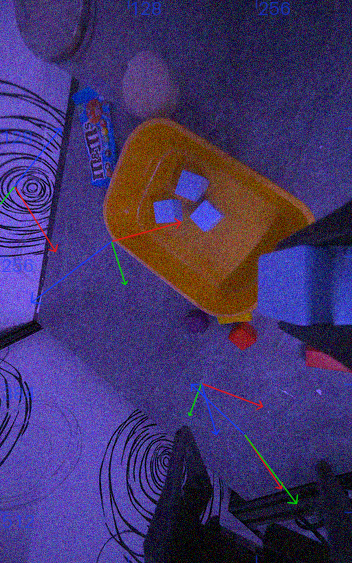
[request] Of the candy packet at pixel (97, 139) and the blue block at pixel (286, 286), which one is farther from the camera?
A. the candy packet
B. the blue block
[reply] A
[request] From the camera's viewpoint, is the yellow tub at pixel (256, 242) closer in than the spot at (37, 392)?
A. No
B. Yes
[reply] B
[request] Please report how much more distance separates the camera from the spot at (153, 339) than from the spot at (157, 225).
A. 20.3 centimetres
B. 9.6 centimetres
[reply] B
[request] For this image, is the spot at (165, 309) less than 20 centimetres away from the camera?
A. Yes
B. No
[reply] B
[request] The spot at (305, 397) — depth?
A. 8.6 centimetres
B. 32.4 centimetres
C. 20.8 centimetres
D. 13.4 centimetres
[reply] B
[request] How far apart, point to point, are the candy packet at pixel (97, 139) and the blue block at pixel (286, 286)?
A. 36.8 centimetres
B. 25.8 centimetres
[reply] A
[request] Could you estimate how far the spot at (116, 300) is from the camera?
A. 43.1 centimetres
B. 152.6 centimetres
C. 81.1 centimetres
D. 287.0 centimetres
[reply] A
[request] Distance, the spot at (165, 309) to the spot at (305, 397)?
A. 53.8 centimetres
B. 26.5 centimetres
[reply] B
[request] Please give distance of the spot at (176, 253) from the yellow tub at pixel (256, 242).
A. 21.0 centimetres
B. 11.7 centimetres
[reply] B
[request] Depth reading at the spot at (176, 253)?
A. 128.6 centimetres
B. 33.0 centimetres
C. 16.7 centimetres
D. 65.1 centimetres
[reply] B
